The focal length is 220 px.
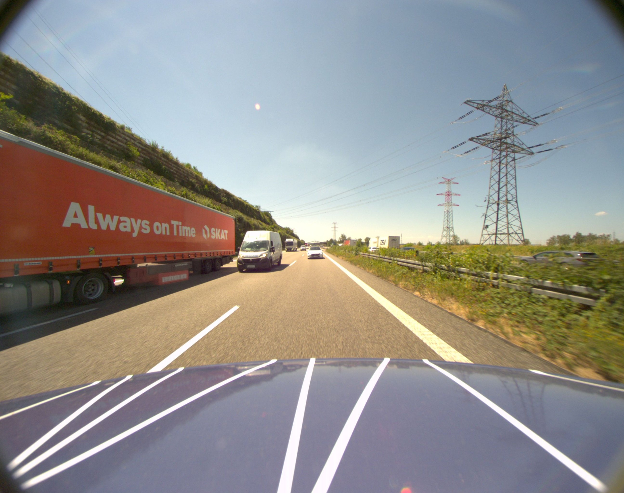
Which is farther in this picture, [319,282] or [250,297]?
[319,282]

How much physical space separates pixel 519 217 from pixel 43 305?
70.7 meters

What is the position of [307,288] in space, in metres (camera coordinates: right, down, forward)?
(-0.24, 1.54, 8.63)

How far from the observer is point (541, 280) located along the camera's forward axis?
4.42 m

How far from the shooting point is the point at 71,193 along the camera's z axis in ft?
18.9

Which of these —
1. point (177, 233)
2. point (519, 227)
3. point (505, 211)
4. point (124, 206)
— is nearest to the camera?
point (124, 206)

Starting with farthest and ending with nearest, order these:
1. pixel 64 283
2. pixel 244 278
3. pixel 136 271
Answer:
pixel 244 278, pixel 136 271, pixel 64 283

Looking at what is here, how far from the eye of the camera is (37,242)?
5.05 meters

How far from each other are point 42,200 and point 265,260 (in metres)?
9.15

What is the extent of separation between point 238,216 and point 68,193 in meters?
45.9

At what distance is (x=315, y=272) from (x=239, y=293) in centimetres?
629

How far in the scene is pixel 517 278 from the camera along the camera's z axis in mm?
5029

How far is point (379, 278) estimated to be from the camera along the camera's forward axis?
33.6ft

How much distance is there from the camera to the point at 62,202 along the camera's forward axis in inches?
218

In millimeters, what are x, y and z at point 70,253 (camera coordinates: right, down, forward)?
(-6333, 115, 5729)

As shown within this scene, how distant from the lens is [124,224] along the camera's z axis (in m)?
7.39

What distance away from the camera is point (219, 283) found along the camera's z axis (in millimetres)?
10323

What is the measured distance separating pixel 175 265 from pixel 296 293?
678 cm

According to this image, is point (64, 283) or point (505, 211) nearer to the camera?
point (64, 283)

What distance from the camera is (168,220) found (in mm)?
9665

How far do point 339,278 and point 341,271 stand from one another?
2.71 meters

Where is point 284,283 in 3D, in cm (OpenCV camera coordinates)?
(-130, 155, 986)

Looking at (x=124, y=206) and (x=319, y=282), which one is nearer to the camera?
(x=124, y=206)
